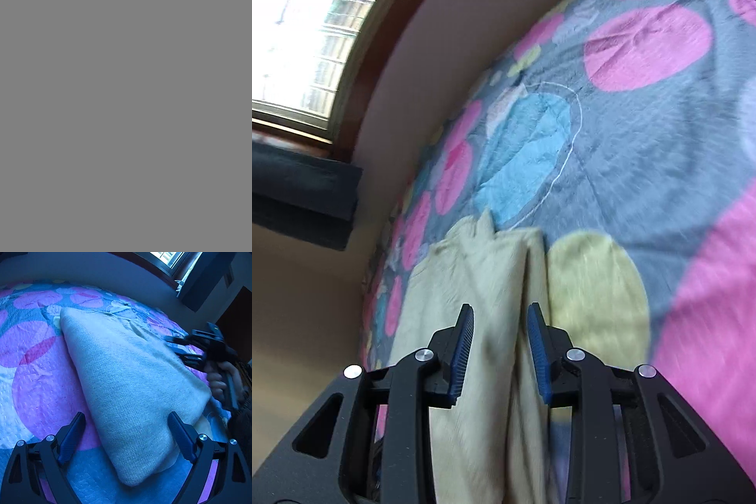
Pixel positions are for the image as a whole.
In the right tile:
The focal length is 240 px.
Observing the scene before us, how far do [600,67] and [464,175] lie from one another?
215mm

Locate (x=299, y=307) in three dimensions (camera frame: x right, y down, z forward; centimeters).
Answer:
(-116.4, 31.9, 95.9)

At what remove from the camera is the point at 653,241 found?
92 millimetres

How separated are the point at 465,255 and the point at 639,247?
142 mm

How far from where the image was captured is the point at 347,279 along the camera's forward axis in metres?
1.161

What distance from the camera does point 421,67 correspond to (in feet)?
1.317

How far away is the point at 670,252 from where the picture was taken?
3.31 inches

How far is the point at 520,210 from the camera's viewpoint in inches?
7.36

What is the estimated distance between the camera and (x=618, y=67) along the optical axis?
13.2 cm

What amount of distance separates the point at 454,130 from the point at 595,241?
0.410 metres

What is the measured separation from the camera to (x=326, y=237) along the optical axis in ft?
2.114

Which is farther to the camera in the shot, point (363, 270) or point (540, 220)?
point (363, 270)

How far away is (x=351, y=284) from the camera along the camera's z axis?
3.981 ft

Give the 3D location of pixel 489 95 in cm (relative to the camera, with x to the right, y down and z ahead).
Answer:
(-2.3, -25.0, 32.2)

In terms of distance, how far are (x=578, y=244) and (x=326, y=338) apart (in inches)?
56.71

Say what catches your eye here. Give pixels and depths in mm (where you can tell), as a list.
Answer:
- garment (485,271): 165 mm
- window (268,58)
- dark rolled blind (268,186)
- quilt (656,155): 99 mm

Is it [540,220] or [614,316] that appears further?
[540,220]

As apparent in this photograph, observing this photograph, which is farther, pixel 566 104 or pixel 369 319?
pixel 369 319
